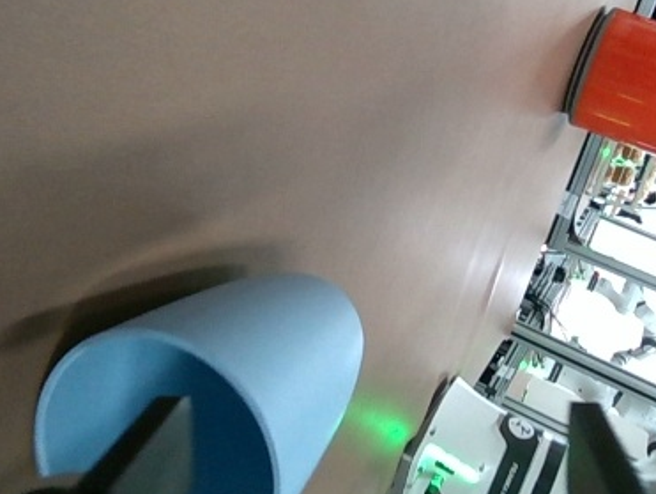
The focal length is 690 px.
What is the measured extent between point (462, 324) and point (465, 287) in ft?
0.414

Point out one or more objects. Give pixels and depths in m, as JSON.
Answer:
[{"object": "cup", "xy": [214, 432], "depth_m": 0.252}]

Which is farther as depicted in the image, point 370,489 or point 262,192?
point 370,489

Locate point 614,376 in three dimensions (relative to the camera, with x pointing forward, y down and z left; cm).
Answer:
(177.4, 34.6, -76.2)

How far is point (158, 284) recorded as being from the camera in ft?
0.803

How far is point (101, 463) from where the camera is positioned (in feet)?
0.430

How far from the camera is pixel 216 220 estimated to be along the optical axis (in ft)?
0.853

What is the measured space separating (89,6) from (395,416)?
2.086 feet

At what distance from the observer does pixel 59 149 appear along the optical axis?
18.0 centimetres

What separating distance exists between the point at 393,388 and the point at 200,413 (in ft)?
1.417

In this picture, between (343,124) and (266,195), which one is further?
(343,124)

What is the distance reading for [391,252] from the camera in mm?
477

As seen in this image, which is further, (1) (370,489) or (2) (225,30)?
(1) (370,489)

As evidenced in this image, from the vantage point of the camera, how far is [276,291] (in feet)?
0.853

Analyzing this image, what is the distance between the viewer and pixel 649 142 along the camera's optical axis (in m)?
0.919

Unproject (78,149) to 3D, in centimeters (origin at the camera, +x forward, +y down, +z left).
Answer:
(18.5, -2.6, 6.4)

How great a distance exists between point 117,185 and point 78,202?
1.4 centimetres

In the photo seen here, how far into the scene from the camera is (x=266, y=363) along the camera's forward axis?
0.689 ft
